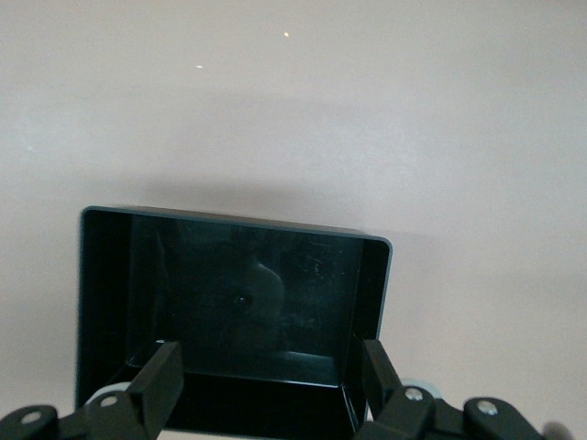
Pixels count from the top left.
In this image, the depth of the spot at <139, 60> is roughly 43.3 cm.
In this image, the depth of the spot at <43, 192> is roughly 45.5 cm.
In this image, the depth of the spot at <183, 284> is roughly 46.8 cm.
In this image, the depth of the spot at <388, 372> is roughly 12.3 cm.
